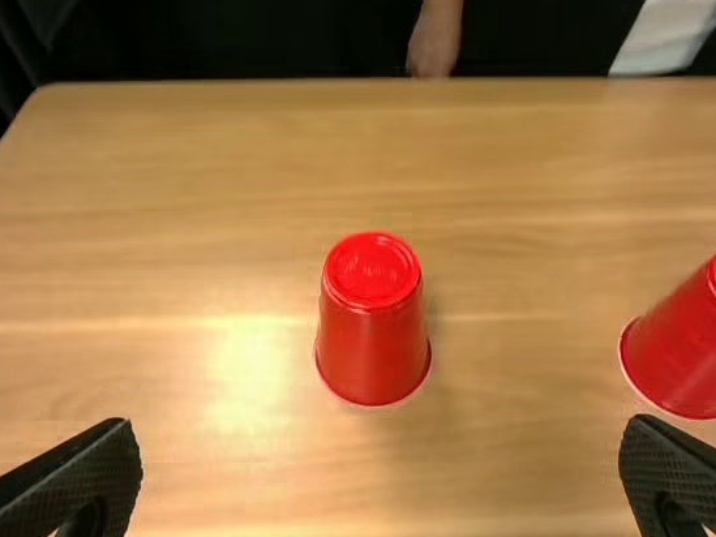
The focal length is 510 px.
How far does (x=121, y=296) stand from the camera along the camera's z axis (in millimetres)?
449

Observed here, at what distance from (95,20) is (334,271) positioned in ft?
1.88

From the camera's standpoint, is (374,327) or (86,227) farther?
(86,227)

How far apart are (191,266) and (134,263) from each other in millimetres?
52

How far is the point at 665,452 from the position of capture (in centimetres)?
6.9

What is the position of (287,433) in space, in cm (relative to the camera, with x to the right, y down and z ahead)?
(-5.1, 12.0, 37.1)

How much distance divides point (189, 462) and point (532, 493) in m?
0.24

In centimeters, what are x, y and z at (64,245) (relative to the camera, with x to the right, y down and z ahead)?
(-27.5, -2.1, 48.5)

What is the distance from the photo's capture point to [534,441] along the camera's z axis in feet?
1.19

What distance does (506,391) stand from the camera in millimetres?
387

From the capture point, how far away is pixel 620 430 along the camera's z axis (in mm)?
366

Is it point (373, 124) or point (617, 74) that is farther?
point (617, 74)

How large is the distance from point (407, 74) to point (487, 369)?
1.552ft

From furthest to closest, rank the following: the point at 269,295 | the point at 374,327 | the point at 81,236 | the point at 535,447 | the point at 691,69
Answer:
the point at 691,69, the point at 81,236, the point at 269,295, the point at 535,447, the point at 374,327

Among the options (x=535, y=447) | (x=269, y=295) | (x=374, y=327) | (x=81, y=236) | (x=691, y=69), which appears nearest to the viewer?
(x=374, y=327)

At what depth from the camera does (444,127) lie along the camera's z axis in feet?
1.92

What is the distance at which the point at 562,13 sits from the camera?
24.61 inches

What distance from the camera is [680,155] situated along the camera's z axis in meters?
0.55

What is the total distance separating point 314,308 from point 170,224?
0.574 ft

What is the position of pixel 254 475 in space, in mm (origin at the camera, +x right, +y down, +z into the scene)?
(-71, 144, 354)

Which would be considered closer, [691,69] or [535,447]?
[535,447]

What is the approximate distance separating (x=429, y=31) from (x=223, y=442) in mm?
547

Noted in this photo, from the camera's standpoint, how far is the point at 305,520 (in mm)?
335
